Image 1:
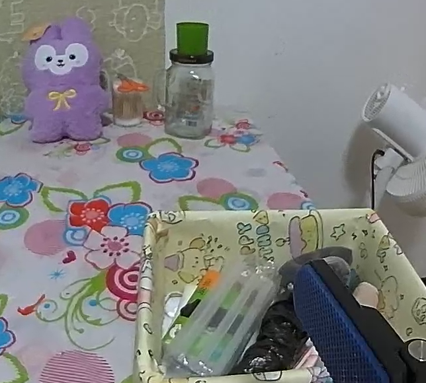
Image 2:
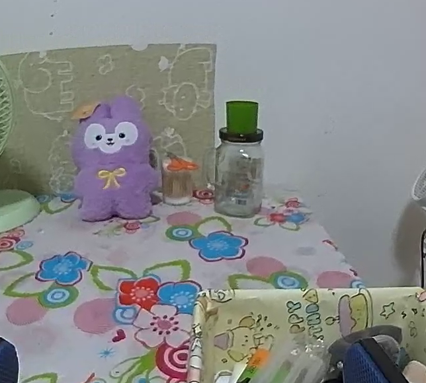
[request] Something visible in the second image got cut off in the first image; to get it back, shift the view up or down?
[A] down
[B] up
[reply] [B]
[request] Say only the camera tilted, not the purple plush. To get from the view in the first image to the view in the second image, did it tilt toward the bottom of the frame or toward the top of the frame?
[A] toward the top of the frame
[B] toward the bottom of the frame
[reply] [A]
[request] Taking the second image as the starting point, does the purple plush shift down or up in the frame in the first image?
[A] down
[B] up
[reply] [B]
